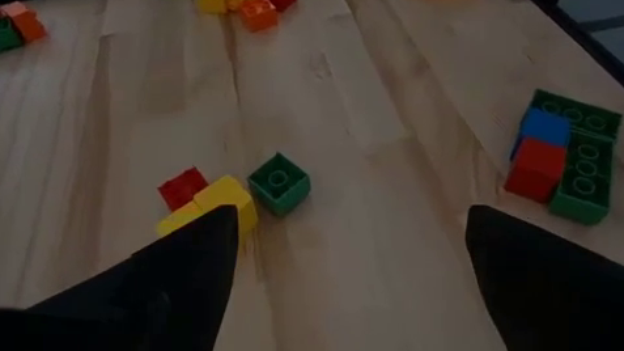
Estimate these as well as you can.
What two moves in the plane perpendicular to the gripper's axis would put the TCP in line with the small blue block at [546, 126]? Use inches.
Move 6.0 inches right and 1.2 inches down.
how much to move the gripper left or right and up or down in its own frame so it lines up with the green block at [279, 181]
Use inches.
It's 1.6 inches left and 2.7 inches down in the gripper's frame.
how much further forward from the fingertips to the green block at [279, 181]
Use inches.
Around 7.3 inches to go.
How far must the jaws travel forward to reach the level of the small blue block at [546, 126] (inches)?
Roughly 7.9 inches.
